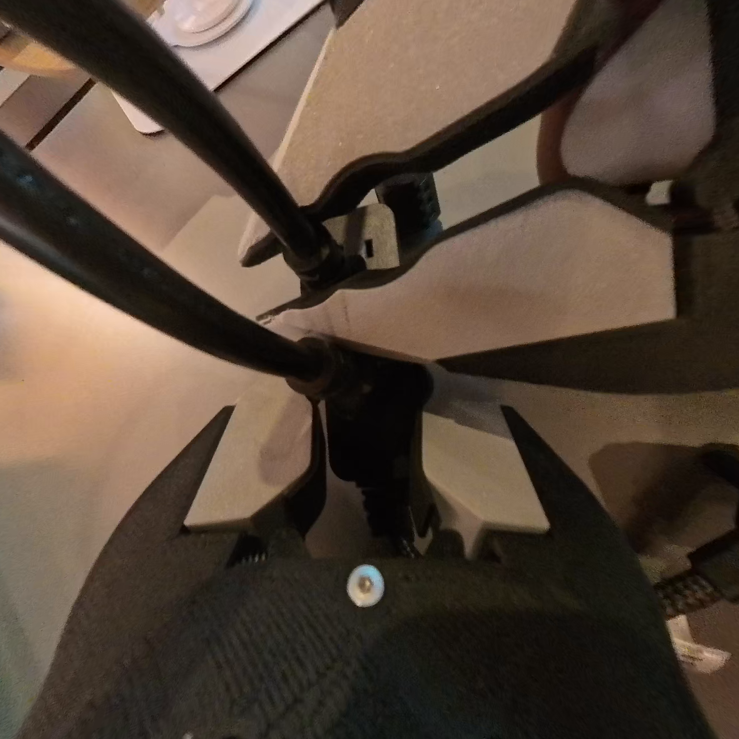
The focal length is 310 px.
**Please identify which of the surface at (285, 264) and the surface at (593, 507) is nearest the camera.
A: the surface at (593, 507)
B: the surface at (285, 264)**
A

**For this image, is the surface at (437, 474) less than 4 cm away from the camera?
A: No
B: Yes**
A

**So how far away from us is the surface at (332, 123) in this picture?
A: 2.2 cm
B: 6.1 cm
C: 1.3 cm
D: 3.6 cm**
B

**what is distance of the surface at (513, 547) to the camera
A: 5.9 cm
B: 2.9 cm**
A

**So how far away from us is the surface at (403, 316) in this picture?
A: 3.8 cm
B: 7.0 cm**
B

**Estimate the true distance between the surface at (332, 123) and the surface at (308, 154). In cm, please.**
0.8 cm

